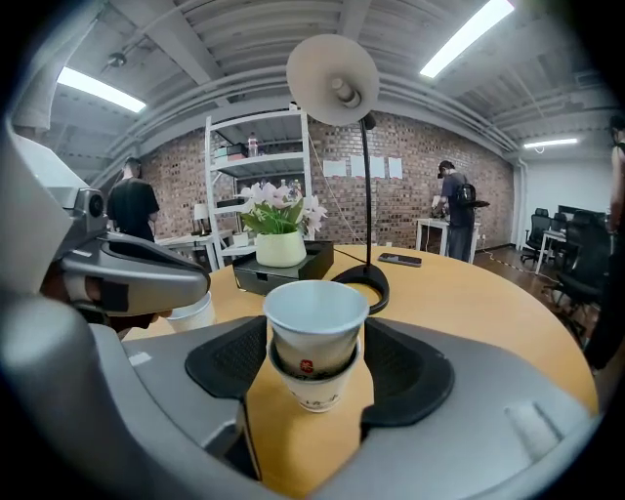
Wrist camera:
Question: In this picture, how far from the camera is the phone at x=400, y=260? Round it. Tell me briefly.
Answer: I'd estimate 47 centimetres.

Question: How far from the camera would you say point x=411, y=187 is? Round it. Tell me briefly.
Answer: Depth: 181 centimetres.

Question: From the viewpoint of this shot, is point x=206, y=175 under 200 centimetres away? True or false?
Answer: true

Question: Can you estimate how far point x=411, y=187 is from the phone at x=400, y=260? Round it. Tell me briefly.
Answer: Straight line: 195 centimetres.

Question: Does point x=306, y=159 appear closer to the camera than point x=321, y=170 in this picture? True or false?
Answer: true

